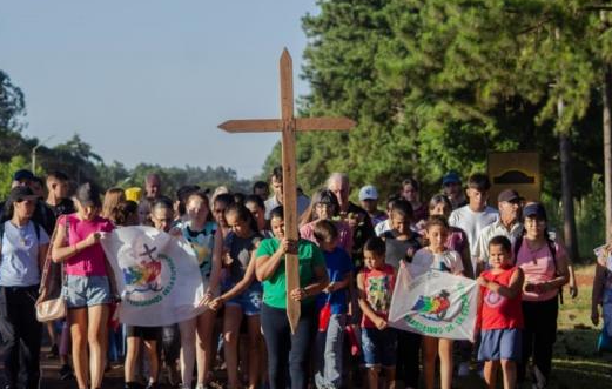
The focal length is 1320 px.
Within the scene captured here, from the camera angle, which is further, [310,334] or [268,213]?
[268,213]

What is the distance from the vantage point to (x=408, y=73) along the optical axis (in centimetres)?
2892

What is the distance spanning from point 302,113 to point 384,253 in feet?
225

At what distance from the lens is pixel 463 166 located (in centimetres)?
4677

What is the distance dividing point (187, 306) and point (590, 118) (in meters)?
38.1

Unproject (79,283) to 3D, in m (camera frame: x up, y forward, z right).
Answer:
(-0.77, 11.36, -1.95)

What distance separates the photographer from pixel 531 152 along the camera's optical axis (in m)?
16.5

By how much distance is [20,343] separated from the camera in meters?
11.9

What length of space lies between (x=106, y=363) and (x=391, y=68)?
17327mm

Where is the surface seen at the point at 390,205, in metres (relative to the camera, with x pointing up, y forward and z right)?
(-0.10, 12.22, 0.78)

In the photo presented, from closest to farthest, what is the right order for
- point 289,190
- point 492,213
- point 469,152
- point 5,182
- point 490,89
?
1. point 289,190
2. point 492,213
3. point 490,89
4. point 469,152
5. point 5,182

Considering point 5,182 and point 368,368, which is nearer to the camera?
point 368,368

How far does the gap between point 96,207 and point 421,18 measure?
1031 inches

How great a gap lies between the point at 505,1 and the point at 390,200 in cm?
1294

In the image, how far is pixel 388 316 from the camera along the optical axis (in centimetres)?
1149

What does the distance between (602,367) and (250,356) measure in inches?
233

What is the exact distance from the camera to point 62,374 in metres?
13.4

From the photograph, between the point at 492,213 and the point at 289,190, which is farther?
the point at 492,213

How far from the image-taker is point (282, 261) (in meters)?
10.6

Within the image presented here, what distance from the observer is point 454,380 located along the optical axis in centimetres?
1367

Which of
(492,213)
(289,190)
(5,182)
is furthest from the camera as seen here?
(5,182)

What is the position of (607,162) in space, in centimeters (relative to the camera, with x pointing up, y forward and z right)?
(85, 3552, 811)

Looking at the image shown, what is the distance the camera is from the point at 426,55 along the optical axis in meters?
27.9
